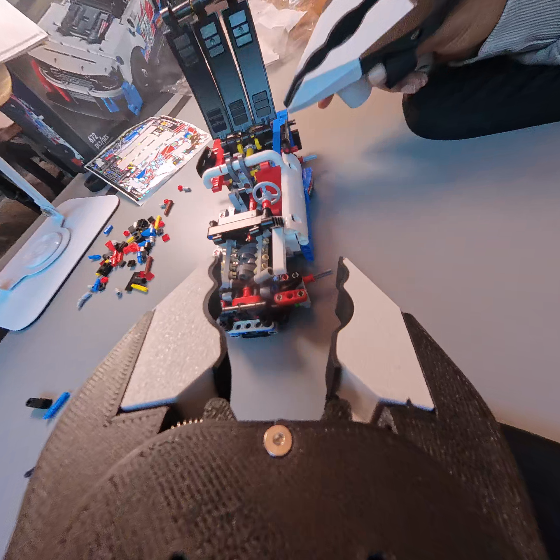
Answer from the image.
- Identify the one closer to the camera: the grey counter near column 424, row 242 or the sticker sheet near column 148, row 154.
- That's the grey counter.
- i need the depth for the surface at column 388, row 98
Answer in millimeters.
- 289 millimeters or so.
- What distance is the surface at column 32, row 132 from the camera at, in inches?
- Roughly 15.7 inches.
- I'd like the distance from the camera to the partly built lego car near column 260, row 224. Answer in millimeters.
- The depth is 177 millimeters.
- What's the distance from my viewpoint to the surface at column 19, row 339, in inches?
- The depth is 11.0 inches.
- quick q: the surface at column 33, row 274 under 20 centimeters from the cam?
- no
